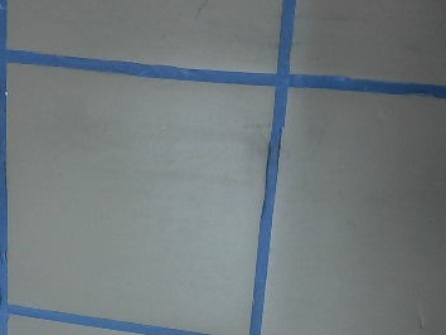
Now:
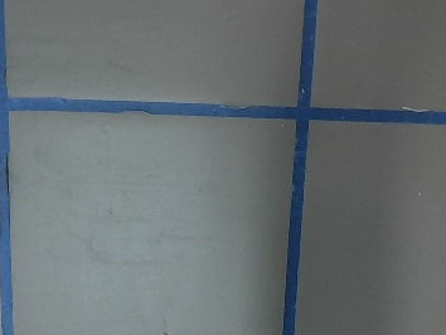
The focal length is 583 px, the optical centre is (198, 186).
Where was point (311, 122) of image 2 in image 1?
out of view
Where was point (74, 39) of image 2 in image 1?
[366, 18]
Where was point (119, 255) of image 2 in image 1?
[381, 237]
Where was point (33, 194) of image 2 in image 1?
[301, 171]
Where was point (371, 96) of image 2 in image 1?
out of view
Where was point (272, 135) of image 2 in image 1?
out of view
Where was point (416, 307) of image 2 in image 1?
out of view
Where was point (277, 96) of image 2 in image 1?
out of view
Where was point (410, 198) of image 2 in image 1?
out of view
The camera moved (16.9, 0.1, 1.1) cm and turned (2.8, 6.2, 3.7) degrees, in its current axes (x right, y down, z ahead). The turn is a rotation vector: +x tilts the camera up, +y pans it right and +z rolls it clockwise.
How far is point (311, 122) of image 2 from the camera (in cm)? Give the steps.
Match in image 1: out of view, so can't triangulate
Depth by eye ~ 46.0 cm
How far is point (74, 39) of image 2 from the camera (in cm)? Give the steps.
Match in image 1: (366, 18)
Lens distortion: small
Corrected for the turn = (366, 18) rotated by (-2.8, -6.2, -3.7) degrees = (288, 44)
Disparity in x = 288 - 74 = 214 px
Pixels from centre = 288 - 198 = 90 px
Depth = (focal length * move right - pixels from centre * move ahead) / disparity = (583 * 16.9 - 90 * 1.1) / 214 = (9852.7 - 99) / 214 = 9753.7 / 214 = 45.6 cm
